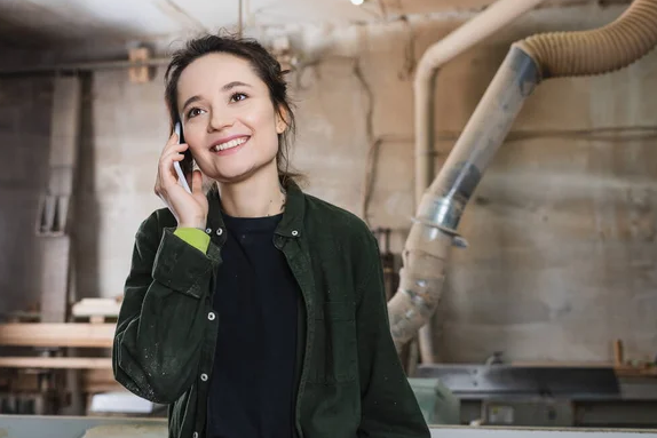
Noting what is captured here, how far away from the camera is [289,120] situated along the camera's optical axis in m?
1.15

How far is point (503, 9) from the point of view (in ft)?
7.08

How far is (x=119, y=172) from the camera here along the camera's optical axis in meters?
2.31

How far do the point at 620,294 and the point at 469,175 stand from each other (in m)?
0.63

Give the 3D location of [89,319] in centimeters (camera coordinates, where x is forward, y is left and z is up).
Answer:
(229, 83, -35)

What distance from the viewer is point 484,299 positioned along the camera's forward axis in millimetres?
2188

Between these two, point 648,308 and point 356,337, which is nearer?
point 356,337

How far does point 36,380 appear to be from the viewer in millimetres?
2230

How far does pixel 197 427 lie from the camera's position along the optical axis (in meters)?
0.95

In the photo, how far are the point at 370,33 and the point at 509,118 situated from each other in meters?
0.56

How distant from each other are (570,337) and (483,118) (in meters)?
0.79

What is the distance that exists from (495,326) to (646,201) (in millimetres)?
636

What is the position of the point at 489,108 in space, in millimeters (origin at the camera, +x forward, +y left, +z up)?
(2163, -530, 366)

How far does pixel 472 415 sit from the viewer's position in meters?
2.13

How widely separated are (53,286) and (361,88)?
1272 mm

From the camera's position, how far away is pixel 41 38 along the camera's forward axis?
235 centimetres

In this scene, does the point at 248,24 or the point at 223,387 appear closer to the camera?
the point at 223,387

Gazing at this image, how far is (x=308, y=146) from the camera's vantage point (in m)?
2.23

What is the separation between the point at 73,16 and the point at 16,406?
1.36 meters

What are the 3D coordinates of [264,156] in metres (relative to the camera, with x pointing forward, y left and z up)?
(1.03, 0.10, 0.10)

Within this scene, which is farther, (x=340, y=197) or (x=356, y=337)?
(x=340, y=197)
